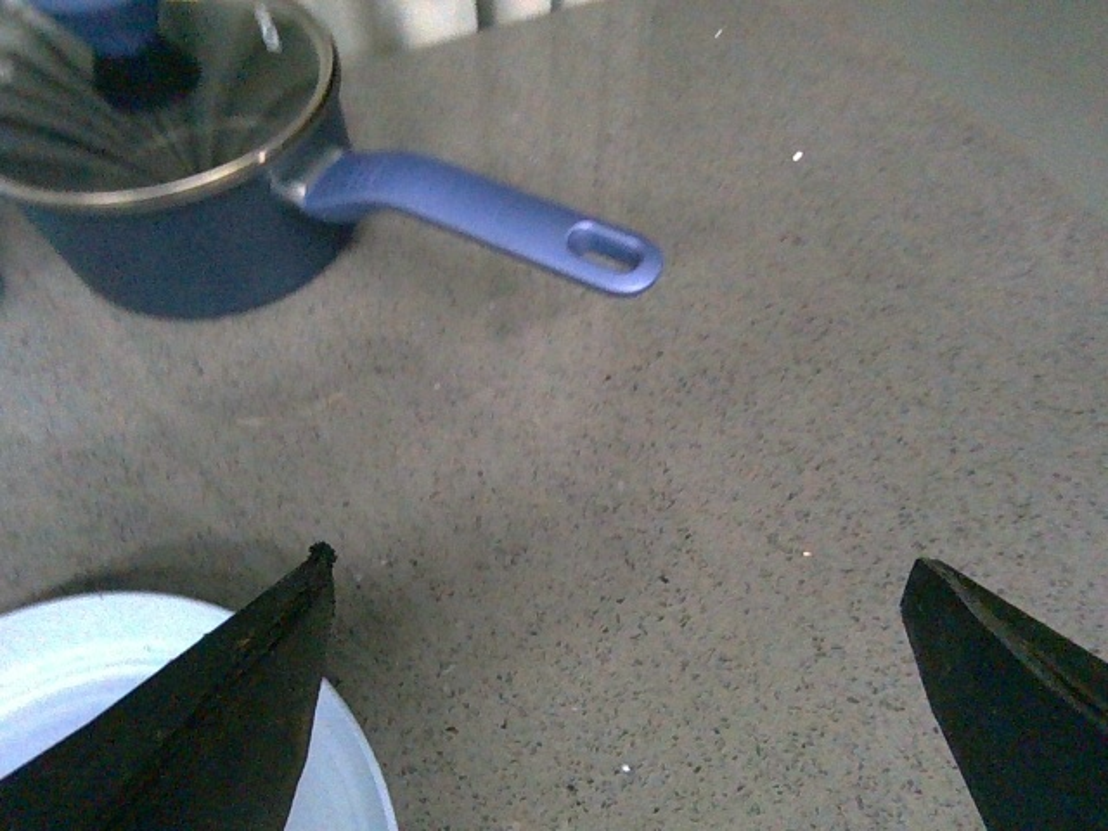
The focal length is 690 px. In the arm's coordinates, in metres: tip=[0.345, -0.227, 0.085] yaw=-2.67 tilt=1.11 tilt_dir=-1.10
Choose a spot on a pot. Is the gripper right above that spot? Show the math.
Pot: pixel (201, 203)
Where the gripper would land: (569, 758)
Offset right in the picture ≈ -0.152 m
Offset up in the picture ≈ 0.188 m
Picture right, in the arm's axes = (cos(yaw), sin(yaw)) = (cos(-2.67), sin(-2.67)) = (-0.891, -0.454)
Picture up, in the arm's axes = (-sin(yaw), cos(yaw)) = (0.454, -0.891)
Move = offset right × picture right + offset up × picture up = -0.152 × (-0.891, -0.454) + 0.188 × (0.454, -0.891) = (0.221, -0.098) m
Target = tip + move = (0.345, -0.227) + (0.221, -0.098) = (0.566, -0.325) m
Distance to move = √(0.221² + (-0.098)²) = 0.242 m
Lined up (within 0.02 m)? 0.242 ≥ 0.02, so no
